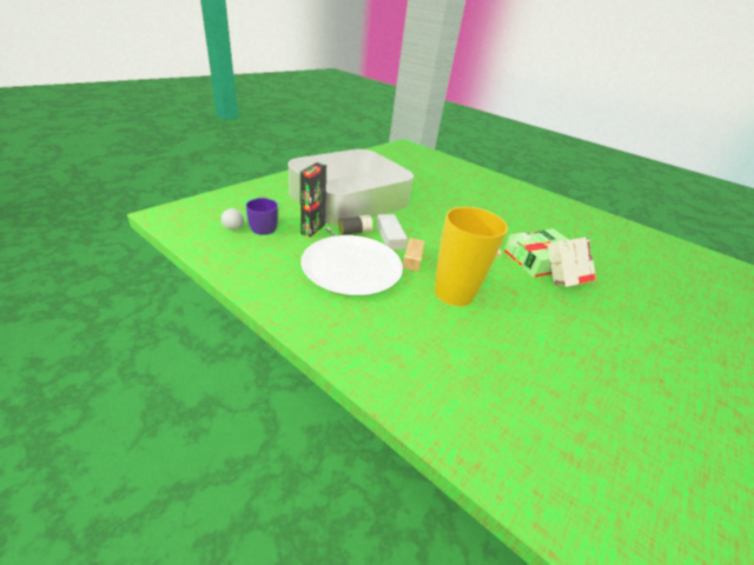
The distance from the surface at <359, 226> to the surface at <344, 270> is 4.9 in.
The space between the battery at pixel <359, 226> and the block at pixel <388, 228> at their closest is 0.7 in.
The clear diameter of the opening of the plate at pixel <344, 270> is 6.7 in.
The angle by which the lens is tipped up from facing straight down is 52 deg.
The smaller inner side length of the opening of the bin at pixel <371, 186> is 7.7 in.
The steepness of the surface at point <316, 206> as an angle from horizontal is 90 deg.
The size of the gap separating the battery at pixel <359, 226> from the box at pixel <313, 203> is 1.1 in.
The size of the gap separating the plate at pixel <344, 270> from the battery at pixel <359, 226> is 0.4 in.
